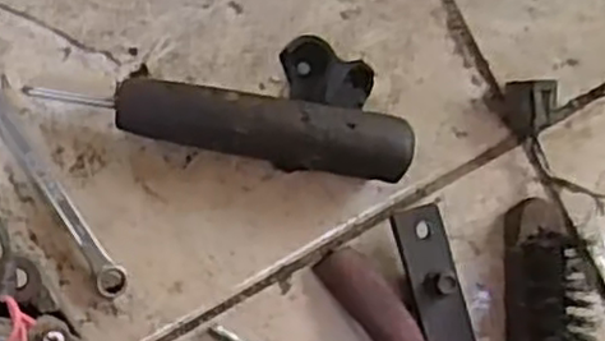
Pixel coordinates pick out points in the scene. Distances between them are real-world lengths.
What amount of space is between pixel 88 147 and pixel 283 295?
142 millimetres

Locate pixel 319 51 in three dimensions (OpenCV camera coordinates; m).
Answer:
(0.009, -0.068, 0.518)

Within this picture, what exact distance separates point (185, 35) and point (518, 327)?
10.21 inches

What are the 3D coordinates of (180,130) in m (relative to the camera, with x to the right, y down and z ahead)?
(-0.068, -0.022, 0.478)

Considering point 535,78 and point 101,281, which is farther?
point 535,78

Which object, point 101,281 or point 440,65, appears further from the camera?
point 440,65

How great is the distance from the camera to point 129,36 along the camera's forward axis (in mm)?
493

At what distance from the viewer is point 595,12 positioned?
1.890 ft

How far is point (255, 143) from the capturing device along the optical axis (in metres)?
0.48

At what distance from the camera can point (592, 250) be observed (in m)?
0.56

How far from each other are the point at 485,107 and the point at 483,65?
2.6 centimetres

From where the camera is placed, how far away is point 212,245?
495 millimetres

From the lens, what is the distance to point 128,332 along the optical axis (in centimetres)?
47.6

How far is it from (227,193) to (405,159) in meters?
0.10

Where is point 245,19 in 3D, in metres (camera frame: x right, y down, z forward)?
(-0.034, -0.087, 0.515)

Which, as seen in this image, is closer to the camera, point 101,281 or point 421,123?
point 101,281

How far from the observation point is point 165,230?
48.6 centimetres

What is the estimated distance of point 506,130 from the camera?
1.828 ft

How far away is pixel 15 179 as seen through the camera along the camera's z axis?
0.47 meters

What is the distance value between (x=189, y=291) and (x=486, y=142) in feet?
0.68

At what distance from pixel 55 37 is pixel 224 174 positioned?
123mm
